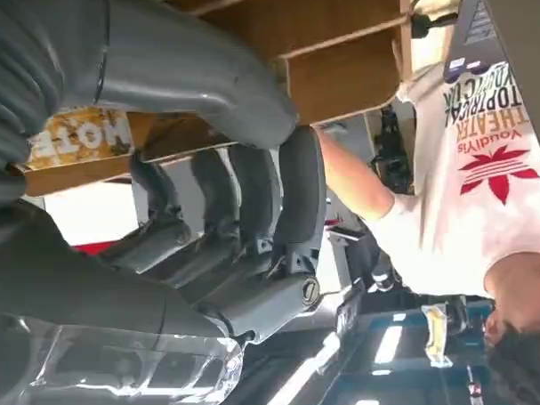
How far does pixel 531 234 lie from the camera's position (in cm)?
61.7

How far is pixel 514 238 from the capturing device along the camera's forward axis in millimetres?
626

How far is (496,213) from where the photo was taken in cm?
63.7

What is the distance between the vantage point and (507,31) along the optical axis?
0.254 metres

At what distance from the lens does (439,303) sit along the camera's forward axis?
179.3 cm

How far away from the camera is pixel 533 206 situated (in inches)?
24.28

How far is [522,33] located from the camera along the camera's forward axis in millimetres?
248

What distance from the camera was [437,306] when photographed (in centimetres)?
178.7

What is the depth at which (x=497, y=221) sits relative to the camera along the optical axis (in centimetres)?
63.6
